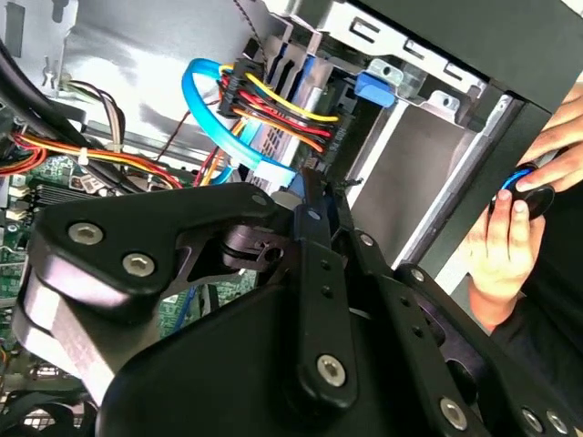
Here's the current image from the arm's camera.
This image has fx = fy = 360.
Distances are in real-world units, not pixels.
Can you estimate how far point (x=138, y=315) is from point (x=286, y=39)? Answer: 20.7 centimetres
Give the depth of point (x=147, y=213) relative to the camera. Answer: 8.3 centimetres
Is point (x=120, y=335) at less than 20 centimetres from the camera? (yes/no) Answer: yes
